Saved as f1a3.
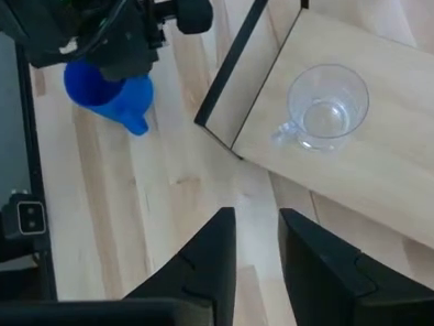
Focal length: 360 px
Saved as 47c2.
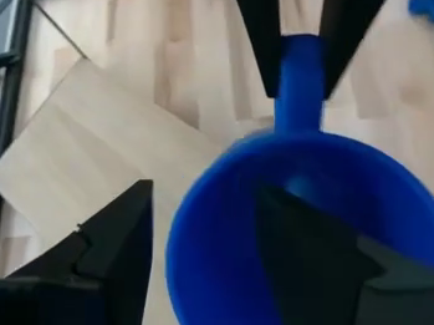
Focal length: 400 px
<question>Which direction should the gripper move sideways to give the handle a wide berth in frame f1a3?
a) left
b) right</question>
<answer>a)</answer>
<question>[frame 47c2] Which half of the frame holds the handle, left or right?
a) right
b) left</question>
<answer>a)</answer>
